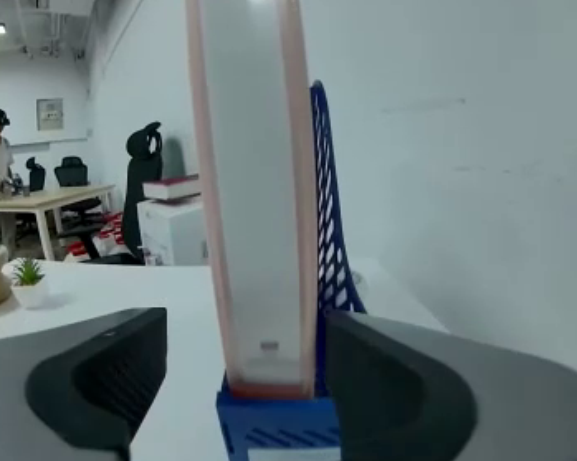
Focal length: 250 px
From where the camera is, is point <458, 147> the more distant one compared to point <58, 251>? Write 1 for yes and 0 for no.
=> 0
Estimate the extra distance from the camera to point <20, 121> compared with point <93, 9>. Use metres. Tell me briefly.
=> by 0.73 m
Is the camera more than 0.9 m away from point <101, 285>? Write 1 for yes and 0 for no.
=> 0
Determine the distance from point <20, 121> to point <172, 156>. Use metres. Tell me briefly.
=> Estimated: 4.79 m.
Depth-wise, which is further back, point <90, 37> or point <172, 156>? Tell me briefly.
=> Point <90, 37>, by depth.
